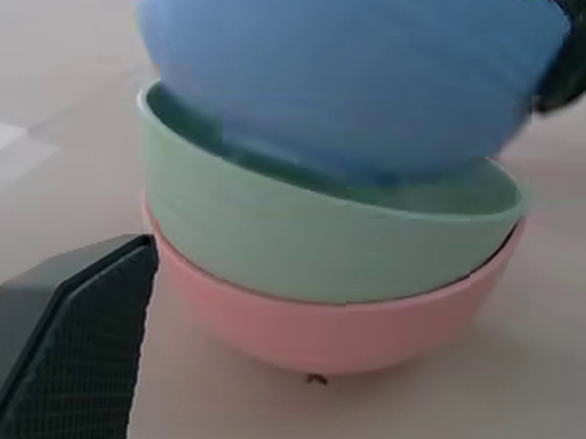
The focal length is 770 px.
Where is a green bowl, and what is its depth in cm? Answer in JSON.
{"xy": [271, 227], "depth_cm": 20.8}
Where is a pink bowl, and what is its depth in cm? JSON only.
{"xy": [289, 333], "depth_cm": 22.5}
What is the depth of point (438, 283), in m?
0.22
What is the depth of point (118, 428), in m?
0.09
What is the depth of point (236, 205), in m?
0.21
